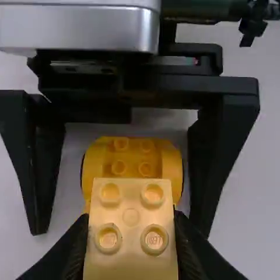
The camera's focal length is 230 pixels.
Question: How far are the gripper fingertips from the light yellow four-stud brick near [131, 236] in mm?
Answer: 12 millimeters

